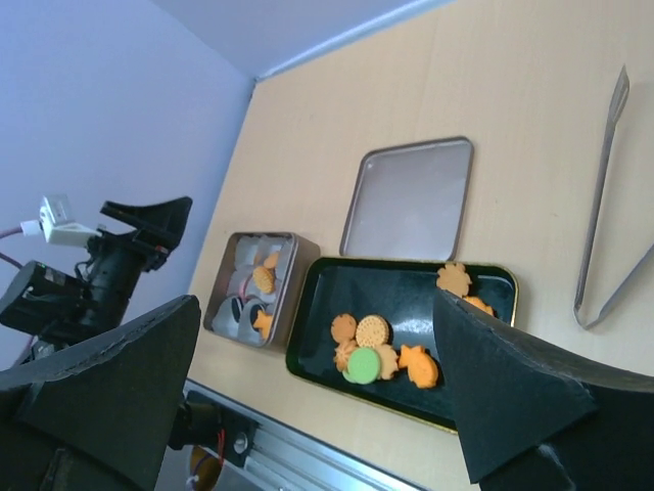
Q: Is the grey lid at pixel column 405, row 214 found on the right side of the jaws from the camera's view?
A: yes
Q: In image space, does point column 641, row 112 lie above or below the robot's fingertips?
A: above
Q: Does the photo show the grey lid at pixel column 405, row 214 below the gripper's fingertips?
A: no
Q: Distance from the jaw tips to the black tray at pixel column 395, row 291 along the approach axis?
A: 21.4 cm
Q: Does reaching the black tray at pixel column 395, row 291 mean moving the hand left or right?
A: right
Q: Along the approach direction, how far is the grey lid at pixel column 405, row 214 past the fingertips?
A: 31.9 cm
